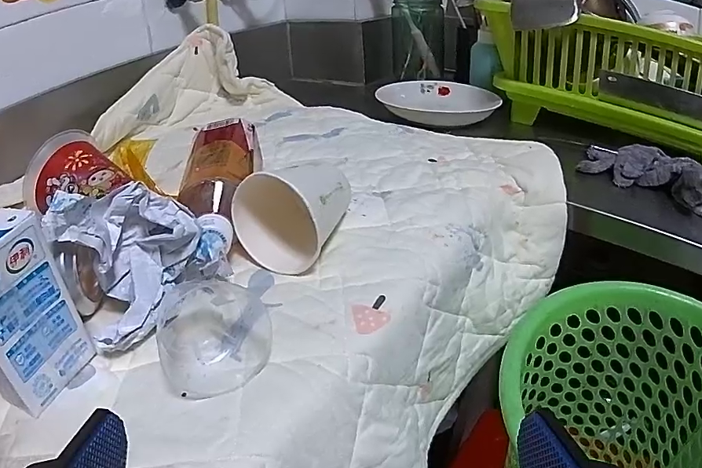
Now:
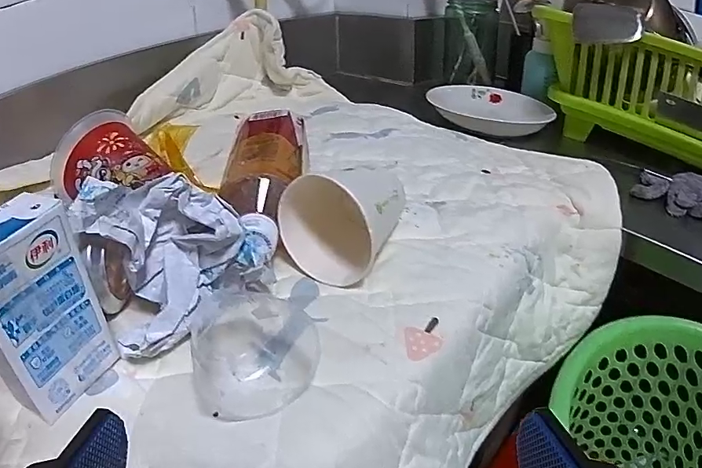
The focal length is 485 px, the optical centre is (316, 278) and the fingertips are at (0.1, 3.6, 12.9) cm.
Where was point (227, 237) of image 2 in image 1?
[184, 235]
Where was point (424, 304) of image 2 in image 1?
[372, 284]
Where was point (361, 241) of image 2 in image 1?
[307, 230]
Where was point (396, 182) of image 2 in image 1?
[341, 175]
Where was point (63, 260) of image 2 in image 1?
[39, 265]
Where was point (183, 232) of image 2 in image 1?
[145, 235]
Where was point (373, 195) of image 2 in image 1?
[317, 188]
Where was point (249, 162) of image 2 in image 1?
[203, 168]
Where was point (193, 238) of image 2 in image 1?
[154, 239]
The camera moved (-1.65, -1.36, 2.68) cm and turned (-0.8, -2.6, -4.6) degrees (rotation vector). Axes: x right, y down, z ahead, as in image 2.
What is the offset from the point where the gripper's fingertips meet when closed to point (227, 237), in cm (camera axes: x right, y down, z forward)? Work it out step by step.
In image 1: (184, 235)
Lens distortion: too large to triangulate
Depth ≈ 27.5 cm
Right of the camera = (x - centre x) × depth / focal length = (227 - 316) × 27.5 / 485 = -5.0 cm
Down from the camera = (y - centre y) × depth / focal length = (237 - 278) × 27.5 / 485 = -2.3 cm
Offset = (right, down, depth) - fingertips = (-5.0, -2.3, 27.5) - (0.1, 3.6, 12.9) = (-5.1, -5.9, 14.6) cm
Would closing now pinch that exact spot? no
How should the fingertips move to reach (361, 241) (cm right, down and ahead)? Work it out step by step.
In image 1: (307, 230)
Lens distortion: small
Without the rotation = (307, 230) rotated by (0.8, 2.6, 4.6) degrees = (333, 223)
Shift in x = 333 - 361 = -28 px
Pixels from centre = 333 - 316 = 17 px
Depth = (focal length × move right - pixels from centre × move ahead) / shift = (485 × (-1.65) - 17 × 2.68) / (-28) = (-800.25 - 45.56) / (-28) = -845.81 / (-28) = 30.2 cm
Right of the camera = (x - centre x) × depth / focal length = (361 - 316) × 30.2 / 485 = 2.8 cm
Down from the camera = (y - centre y) × depth / focal length = (241 - 278) × 30.2 / 485 = -2.3 cm
Offset = (right, down, depth) - fingertips = (2.8, -2.3, 30.2) - (0.1, 3.6, 12.9) = (2.7, -5.9, 17.3) cm
Would closing now pinch that exact spot? no
